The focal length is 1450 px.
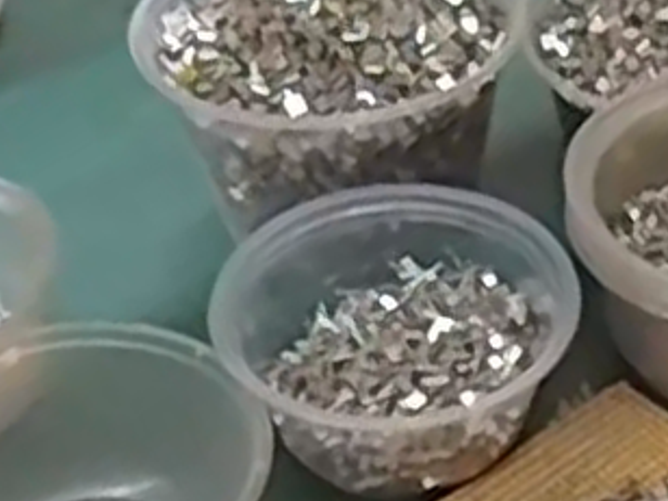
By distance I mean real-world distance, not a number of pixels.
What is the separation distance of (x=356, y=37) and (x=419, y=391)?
0.146 m

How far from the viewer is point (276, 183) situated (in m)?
0.522

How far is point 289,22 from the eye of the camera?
53.8 centimetres

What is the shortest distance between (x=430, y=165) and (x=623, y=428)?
0.118 meters

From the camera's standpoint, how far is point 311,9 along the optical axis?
0.539 m

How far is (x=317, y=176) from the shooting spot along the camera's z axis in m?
0.516

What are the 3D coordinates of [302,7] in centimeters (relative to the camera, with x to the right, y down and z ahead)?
(-1.1, -8.9, 54.1)

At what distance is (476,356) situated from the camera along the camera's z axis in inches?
18.15

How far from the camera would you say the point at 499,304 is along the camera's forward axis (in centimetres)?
47.8

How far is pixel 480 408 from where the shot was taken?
17.35 inches

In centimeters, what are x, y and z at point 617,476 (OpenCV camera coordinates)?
(8.9, 7.1, 45.0)

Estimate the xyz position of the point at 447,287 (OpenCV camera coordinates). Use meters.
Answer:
(0.038, 0.012, 0.487)

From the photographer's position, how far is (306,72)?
523 millimetres

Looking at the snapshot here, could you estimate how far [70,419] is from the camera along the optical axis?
1.571ft
